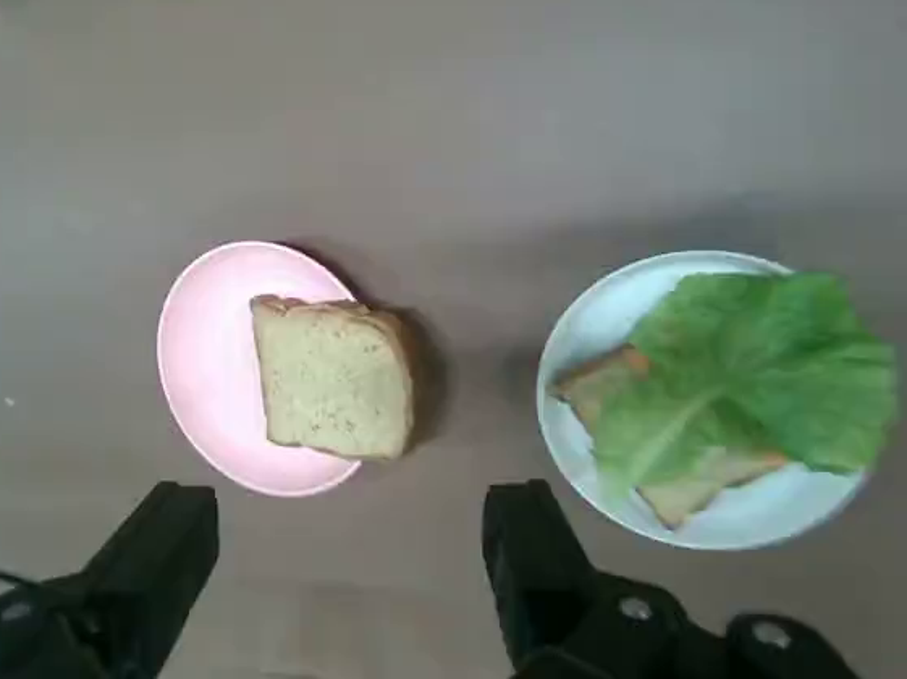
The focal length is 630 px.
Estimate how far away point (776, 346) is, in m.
0.33
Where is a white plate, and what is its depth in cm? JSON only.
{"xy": [780, 505], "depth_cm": 36.9}
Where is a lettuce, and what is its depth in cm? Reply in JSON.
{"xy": [765, 359], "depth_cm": 33.2}
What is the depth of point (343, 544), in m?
0.51
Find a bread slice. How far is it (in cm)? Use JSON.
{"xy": [333, 362], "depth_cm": 42.7}
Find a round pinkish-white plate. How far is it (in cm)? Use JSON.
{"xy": [204, 340], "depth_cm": 50.7}
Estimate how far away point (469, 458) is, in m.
0.45
